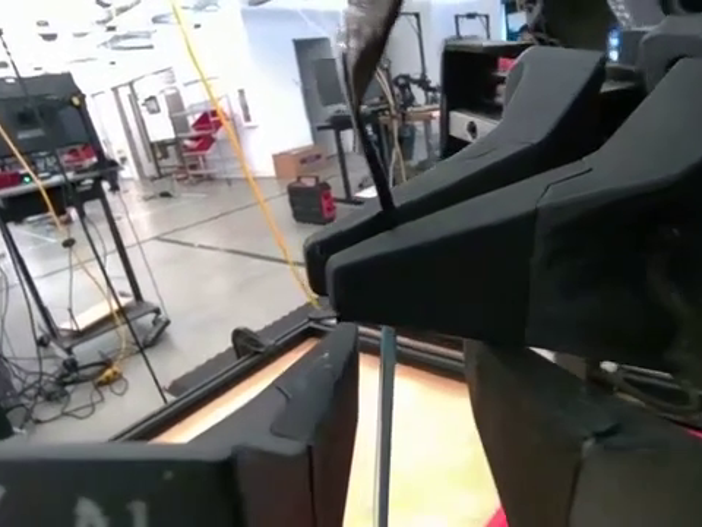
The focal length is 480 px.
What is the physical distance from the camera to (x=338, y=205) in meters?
4.983

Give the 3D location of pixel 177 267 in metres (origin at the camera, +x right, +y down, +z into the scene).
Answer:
(-1.447, 0.031, 4.020)

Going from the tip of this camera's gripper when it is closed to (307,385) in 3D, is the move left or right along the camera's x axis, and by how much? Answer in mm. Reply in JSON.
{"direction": "left", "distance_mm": 21}

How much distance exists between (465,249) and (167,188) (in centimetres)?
609.0

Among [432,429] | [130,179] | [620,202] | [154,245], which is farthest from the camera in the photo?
[130,179]

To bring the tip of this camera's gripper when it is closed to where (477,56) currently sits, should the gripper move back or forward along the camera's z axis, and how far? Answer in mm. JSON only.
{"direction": "forward", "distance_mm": 42}

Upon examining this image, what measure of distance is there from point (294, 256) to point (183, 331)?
1281 mm

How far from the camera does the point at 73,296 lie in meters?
2.818

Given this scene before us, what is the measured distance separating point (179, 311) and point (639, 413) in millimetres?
3278

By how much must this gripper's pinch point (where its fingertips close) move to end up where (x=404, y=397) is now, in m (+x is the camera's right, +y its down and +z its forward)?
(0.044, 0.125, 0.401)

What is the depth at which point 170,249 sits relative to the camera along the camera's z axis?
454.9cm

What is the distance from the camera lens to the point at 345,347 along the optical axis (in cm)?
9.1

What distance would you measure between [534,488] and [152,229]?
522.1 cm

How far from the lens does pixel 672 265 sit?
84 millimetres

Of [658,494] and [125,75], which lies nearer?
[658,494]

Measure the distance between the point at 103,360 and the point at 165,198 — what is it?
11.831 feet

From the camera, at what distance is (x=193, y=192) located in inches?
233.52

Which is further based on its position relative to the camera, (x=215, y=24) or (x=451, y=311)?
(x=215, y=24)

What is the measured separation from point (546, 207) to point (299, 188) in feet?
15.594

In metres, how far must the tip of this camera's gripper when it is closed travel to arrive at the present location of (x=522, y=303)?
0.029

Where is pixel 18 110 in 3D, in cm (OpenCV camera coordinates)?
(-147.6, -67.9, 214.7)

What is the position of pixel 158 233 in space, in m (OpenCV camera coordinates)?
(-1.926, -0.301, 4.824)

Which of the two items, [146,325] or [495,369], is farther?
[146,325]

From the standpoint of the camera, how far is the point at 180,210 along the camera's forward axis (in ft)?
17.774

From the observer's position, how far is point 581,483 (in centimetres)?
5.8

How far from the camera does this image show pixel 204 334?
2723 mm

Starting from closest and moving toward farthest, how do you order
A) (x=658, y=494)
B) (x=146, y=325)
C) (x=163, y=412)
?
(x=658, y=494), (x=163, y=412), (x=146, y=325)
